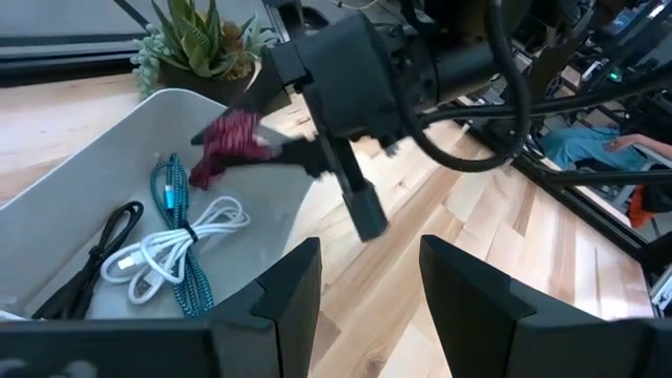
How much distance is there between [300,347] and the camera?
7.4cm

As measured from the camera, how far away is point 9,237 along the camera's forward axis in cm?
16.0

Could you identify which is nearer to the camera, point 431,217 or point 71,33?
point 431,217

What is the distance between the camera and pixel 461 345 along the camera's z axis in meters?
0.078

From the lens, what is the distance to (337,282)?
31.3 centimetres

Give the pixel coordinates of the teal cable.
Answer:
(172, 194)

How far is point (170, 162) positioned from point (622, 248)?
0.786 m

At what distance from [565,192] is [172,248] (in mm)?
715

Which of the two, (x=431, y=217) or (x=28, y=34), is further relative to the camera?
(x=28, y=34)

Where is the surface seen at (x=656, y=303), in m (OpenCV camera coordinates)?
(0.520, 0.183, 0.552)

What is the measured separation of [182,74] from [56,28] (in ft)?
6.157

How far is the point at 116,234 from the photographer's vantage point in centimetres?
24.6

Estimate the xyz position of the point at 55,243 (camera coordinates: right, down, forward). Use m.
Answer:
(-0.163, 0.029, 0.192)

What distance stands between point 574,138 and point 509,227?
7.092 ft

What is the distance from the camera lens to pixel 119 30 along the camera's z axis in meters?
1.813

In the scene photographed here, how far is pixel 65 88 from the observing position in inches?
12.82

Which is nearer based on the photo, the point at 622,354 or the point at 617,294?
the point at 622,354

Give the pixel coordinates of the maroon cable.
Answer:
(227, 142)

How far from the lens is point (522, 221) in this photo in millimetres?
550
